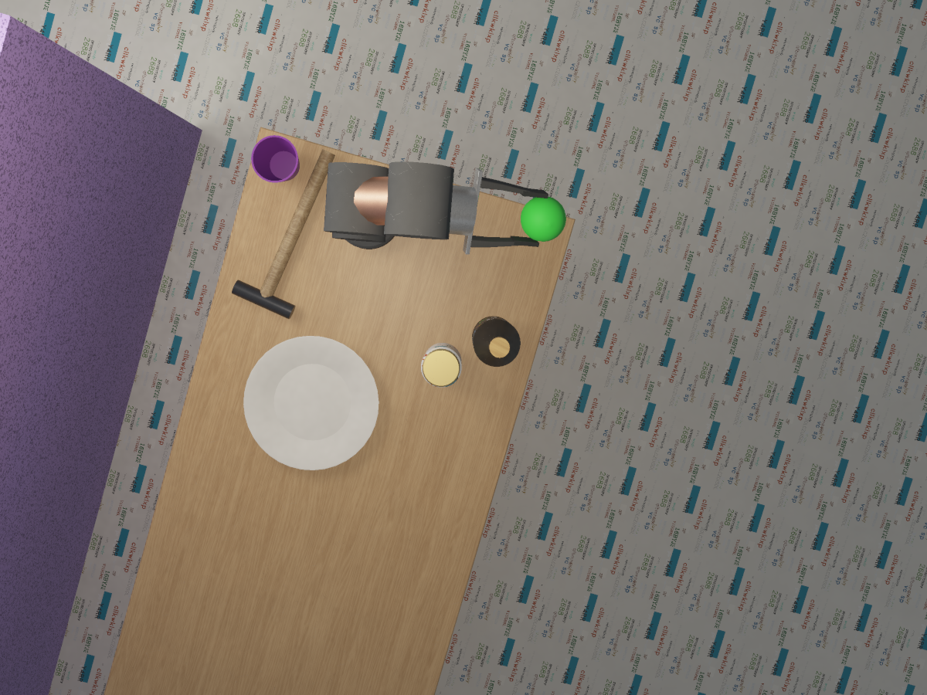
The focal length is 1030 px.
Query: What's the z-distance of the jar at (441,364) from the camera, in meters?
Result: 1.69 metres
Query: Measure how far the ball at (543,218) and the hammer at (286,246) are from each other. Answer in meters.
Result: 0.53 metres
Query: The hammer at (286,246): how much farther than the ball at (543,218), in meters?
Result: 0.32 metres
